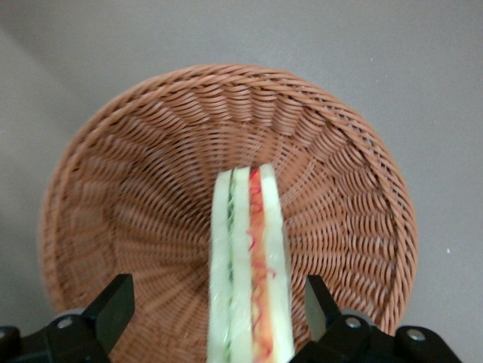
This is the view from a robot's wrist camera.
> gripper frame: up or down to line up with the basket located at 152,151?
up
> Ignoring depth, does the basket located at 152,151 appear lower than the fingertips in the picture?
no
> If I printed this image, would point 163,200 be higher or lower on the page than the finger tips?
higher
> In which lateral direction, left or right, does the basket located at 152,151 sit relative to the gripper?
left
